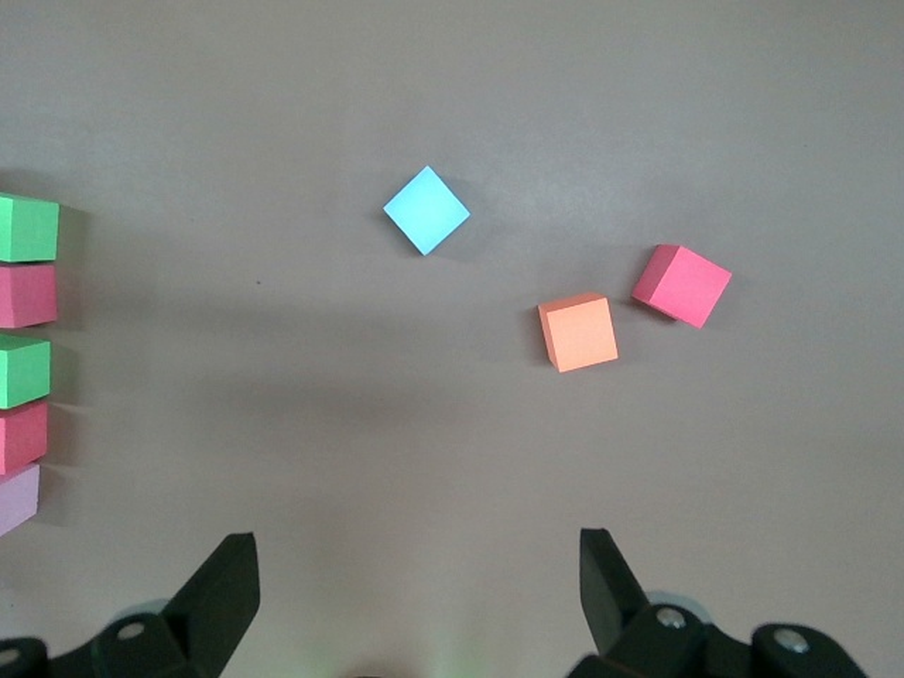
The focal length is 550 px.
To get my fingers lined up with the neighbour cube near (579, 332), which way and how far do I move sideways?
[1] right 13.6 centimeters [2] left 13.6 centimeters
[1]

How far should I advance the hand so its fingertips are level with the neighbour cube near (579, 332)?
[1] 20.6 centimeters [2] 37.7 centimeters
[2]

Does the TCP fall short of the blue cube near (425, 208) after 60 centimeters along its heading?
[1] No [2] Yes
[1]

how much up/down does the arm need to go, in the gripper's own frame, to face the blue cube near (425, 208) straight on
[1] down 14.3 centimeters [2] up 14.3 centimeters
[2]

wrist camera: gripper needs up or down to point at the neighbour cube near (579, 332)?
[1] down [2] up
[2]

